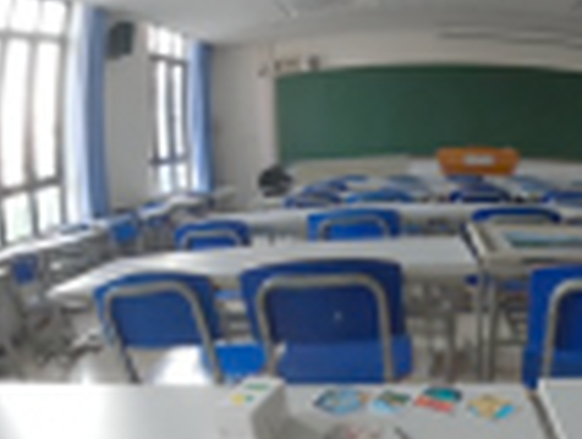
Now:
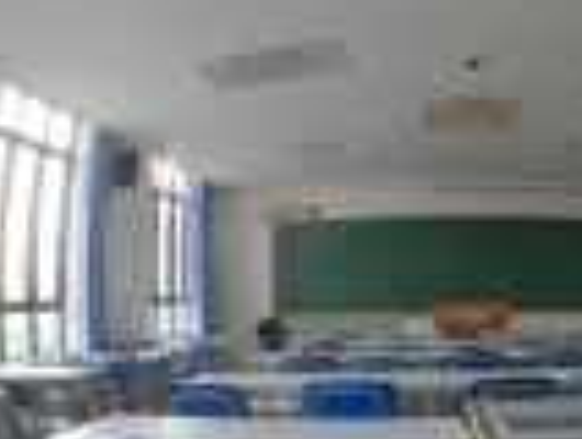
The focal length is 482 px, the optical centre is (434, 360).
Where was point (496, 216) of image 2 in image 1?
[505, 65]
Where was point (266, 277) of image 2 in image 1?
[267, 127]
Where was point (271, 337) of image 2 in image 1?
[275, 185]
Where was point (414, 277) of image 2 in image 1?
[419, 122]
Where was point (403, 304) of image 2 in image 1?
[409, 149]
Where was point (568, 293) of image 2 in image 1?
[577, 144]
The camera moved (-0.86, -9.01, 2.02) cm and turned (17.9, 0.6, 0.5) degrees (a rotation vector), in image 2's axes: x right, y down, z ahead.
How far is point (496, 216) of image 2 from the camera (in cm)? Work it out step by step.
In image 1: (505, 65)
Lens distortion: too large to triangulate
Depth ~ 714.9 cm
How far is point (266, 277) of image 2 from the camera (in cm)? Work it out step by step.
In image 1: (267, 127)
Lens distortion: too large to triangulate
Depth ~ 694.5 cm
